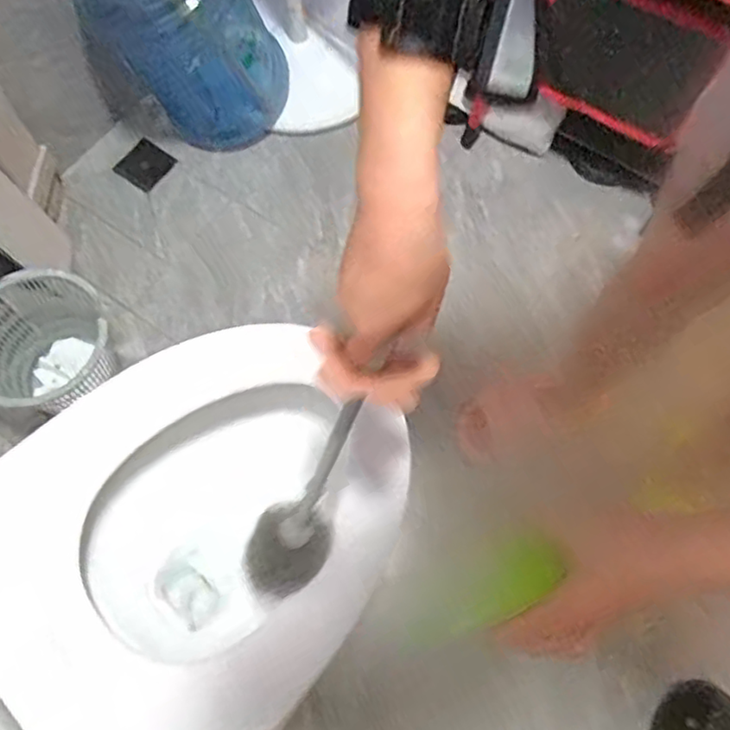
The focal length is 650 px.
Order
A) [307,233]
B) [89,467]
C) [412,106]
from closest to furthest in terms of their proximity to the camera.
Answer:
[412,106]
[89,467]
[307,233]

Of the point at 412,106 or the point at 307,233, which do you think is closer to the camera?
the point at 412,106

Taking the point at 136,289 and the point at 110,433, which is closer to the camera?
the point at 110,433

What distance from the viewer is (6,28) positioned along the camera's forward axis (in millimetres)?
1051

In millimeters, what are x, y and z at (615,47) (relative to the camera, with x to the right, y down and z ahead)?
(404, -513, 1059)

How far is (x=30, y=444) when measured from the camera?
26.05 inches

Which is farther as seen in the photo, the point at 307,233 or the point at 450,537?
the point at 307,233

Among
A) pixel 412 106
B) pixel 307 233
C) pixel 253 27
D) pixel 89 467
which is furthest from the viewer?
pixel 307 233

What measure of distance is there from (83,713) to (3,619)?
0.376 ft

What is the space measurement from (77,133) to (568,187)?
3.244 feet

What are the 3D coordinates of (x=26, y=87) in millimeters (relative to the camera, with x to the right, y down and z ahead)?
(-609, -499, 1150)

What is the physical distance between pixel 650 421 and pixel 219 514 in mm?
674

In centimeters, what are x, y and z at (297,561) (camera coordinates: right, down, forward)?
(-6.4, 18.6, 62.1)

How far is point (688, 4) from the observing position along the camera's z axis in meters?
1.017

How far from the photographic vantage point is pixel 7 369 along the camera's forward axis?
113.5 cm

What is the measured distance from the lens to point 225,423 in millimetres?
805

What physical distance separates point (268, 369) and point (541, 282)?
2.163 ft

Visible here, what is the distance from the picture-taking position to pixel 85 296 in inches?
43.15

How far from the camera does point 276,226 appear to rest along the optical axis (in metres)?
1.311

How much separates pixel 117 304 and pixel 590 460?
864 mm

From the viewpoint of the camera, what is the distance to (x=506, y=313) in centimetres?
117.6

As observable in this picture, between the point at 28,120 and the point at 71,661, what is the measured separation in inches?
39.60

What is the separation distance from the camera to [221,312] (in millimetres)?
1230
